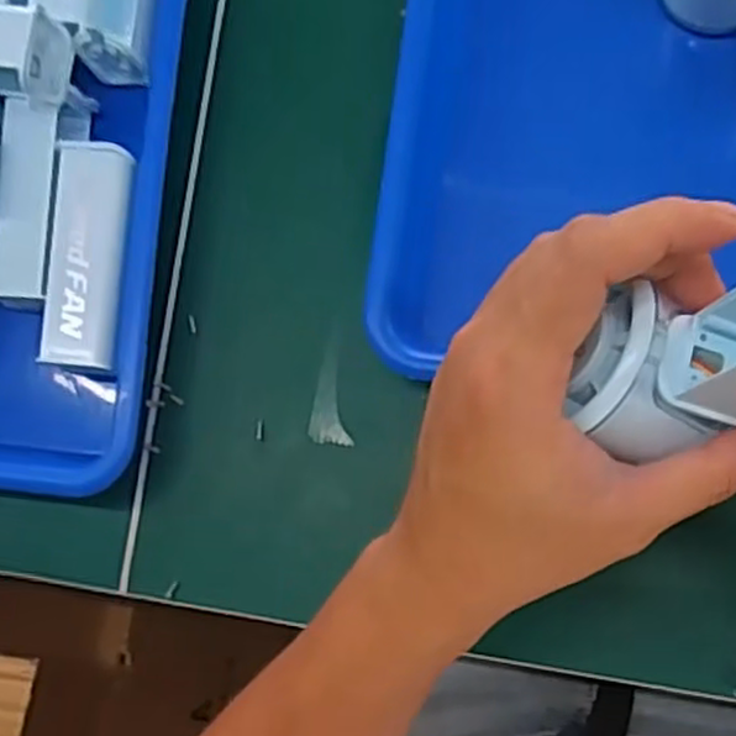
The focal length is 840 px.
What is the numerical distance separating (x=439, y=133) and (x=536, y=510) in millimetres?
213

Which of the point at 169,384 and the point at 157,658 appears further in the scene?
the point at 157,658

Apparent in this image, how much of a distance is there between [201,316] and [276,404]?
5.7cm

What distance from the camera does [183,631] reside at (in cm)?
74.7

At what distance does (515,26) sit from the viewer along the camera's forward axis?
1.356ft

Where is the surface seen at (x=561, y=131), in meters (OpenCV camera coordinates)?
(0.091, -0.106, 0.406)

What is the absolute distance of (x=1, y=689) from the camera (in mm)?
390

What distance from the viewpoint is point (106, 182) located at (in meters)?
0.429

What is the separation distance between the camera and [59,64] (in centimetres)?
43.4

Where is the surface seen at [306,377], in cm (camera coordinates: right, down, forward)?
(-2.7, 0.7, 41.2)

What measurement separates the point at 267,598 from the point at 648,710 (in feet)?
0.823

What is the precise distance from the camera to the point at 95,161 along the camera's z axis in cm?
43.1

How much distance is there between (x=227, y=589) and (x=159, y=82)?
0.231m

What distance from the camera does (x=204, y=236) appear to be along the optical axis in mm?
442

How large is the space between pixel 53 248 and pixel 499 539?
27.1 centimetres

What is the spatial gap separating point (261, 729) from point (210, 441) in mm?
155

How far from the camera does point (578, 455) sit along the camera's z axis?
0.236 metres

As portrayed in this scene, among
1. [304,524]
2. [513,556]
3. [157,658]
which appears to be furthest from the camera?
[157,658]

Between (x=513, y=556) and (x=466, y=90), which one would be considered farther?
(x=466, y=90)

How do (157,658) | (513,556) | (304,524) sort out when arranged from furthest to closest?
(157,658) > (304,524) > (513,556)

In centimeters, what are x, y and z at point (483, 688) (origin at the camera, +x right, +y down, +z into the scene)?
(7.0, 19.9, 49.3)

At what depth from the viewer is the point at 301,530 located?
1.298 ft

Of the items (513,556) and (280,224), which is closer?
(513,556)
